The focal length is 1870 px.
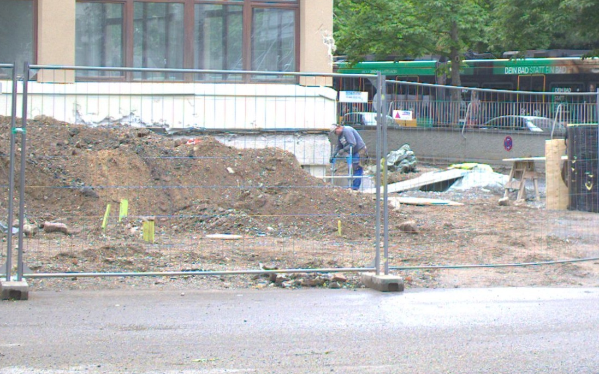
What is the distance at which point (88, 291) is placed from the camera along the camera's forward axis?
1674cm

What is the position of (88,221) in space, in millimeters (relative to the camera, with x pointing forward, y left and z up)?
(25104, 2823, -463)

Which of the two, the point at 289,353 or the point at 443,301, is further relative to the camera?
the point at 443,301

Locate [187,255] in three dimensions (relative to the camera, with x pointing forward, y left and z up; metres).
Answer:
(19.49, 1.16, -0.70)

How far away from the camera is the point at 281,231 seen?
24.0m

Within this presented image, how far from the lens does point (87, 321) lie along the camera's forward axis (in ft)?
48.2

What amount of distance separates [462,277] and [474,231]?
6.62 meters

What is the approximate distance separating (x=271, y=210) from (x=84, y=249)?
21.7 feet

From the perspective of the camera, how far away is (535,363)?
40.1 ft

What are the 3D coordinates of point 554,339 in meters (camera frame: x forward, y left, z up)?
(13.76, -1.88, -1.11)

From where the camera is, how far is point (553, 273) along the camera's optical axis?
19.4 metres

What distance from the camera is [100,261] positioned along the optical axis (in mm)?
18981

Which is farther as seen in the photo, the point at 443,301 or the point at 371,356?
the point at 443,301

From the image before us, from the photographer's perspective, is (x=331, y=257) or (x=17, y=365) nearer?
(x=17, y=365)

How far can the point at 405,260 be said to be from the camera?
20601 mm

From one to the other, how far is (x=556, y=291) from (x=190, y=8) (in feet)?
70.1

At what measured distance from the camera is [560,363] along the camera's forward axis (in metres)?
12.3

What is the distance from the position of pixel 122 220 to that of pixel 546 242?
5.33 metres

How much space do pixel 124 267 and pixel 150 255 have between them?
0.88 m

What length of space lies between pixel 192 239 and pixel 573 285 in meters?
6.03

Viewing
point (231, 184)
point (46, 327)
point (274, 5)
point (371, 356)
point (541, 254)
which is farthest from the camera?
point (274, 5)

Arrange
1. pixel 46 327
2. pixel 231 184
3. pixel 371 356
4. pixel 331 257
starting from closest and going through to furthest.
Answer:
pixel 371 356, pixel 46 327, pixel 331 257, pixel 231 184

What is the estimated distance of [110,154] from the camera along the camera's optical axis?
26044mm
